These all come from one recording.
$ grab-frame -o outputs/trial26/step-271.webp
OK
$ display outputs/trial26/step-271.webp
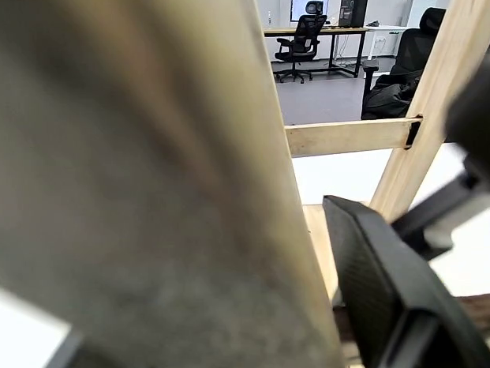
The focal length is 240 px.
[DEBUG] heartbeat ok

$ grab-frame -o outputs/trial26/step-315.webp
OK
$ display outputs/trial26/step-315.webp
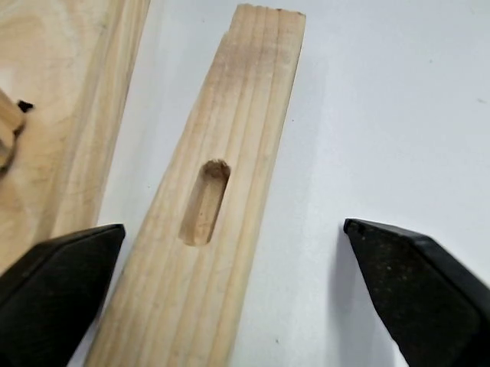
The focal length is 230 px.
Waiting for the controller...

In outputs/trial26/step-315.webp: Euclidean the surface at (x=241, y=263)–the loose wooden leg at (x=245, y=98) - 6.7 cm
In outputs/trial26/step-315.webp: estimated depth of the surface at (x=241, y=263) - 7.5 cm
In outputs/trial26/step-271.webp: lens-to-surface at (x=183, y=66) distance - 7.8 cm
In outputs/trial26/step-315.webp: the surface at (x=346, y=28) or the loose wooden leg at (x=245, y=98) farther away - the surface at (x=346, y=28)
